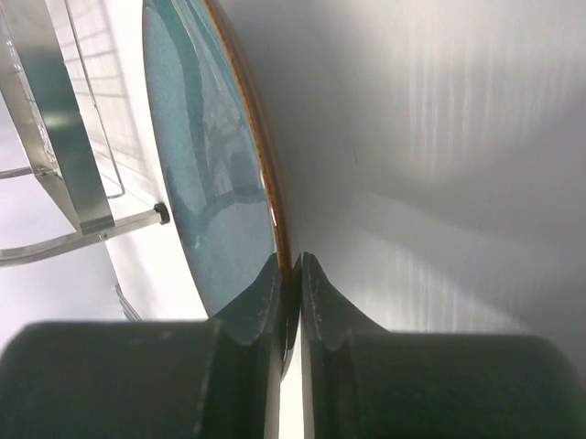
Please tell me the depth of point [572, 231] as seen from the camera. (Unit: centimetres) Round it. Somewhere near 10 centimetres.
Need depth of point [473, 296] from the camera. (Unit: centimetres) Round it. 13 centimetres, roughly.
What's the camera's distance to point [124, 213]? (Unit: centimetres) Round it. 52 centimetres.
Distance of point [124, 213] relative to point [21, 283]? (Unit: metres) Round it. About 0.38 metres apart.
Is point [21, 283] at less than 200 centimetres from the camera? Yep
